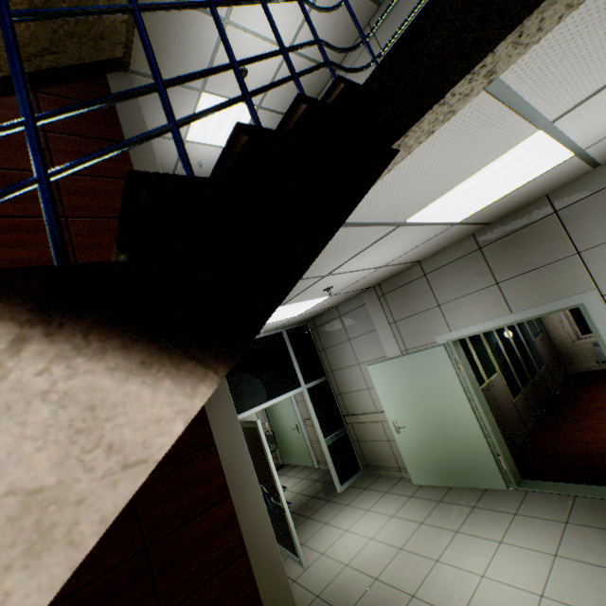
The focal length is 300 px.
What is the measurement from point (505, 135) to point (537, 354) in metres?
6.64

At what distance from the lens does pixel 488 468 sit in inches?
163

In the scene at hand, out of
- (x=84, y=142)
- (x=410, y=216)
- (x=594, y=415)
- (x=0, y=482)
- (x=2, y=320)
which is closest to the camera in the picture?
(x=0, y=482)

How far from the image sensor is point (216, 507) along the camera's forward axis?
2.78m

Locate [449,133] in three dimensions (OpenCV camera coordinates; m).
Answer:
(0.68, -0.78, 1.40)

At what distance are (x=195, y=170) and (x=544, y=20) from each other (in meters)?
6.26

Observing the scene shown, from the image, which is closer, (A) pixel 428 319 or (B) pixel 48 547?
(B) pixel 48 547

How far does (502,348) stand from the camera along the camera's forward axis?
5688 mm

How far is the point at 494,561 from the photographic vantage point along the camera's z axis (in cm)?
306

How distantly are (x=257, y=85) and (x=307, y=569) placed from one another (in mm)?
7007

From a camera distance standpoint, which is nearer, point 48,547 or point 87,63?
point 48,547

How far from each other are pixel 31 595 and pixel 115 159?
4.08 m

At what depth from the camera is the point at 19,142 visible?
292 cm

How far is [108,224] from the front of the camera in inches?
123

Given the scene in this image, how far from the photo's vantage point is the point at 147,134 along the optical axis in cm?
69

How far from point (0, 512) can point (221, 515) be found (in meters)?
3.04

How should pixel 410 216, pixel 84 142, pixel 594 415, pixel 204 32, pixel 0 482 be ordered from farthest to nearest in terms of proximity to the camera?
pixel 594 415 → pixel 204 32 → pixel 84 142 → pixel 410 216 → pixel 0 482

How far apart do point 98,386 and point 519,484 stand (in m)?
5.33

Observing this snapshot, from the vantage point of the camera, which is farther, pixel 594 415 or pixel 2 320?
pixel 594 415

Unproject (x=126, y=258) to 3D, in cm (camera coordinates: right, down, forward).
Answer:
(-43, -11, 73)

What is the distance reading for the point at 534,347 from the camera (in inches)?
260

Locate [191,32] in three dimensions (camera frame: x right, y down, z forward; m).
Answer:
(-1.39, -3.37, 3.78)

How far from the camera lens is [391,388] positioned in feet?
16.5
